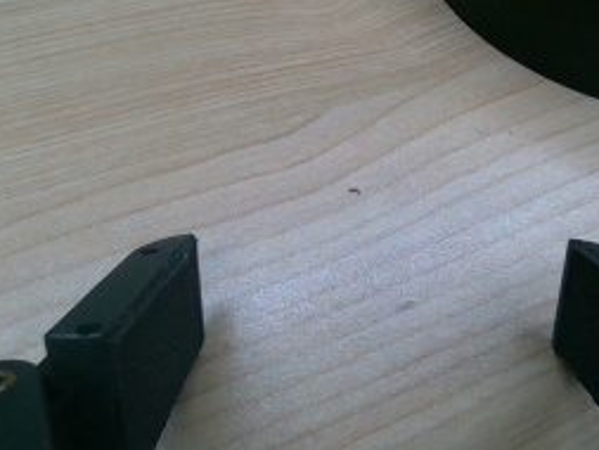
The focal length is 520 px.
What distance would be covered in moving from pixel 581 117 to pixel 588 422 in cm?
8.2

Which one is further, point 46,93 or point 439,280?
point 46,93

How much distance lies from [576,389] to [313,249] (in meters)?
0.06

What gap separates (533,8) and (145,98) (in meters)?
0.11

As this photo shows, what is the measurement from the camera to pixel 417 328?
109 mm

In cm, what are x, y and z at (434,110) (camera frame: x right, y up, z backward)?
(3.7, 3.1, -14.0)

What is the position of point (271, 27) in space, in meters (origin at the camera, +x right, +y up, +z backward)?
(-0.008, 0.059, -0.157)

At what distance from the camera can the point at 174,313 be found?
81 mm

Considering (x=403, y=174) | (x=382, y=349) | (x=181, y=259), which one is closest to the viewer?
(x=181, y=259)

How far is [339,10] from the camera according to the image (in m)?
0.16

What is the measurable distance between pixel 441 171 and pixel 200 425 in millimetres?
82

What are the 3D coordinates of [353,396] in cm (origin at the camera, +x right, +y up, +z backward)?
(1.1, -3.5, -10.3)

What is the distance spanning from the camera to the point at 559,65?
5.49 inches

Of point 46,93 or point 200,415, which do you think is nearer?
point 200,415

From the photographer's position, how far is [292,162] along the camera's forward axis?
0.13 metres

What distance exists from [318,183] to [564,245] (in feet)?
0.20

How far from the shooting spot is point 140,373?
0.07m

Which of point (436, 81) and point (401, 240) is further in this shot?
point (436, 81)

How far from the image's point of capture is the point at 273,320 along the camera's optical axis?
111 millimetres

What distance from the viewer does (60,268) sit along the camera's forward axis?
11.9 cm

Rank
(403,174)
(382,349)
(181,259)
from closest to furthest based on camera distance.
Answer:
(181,259) < (382,349) < (403,174)

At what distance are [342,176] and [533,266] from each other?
0.05m

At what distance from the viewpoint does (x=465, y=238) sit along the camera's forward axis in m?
0.12
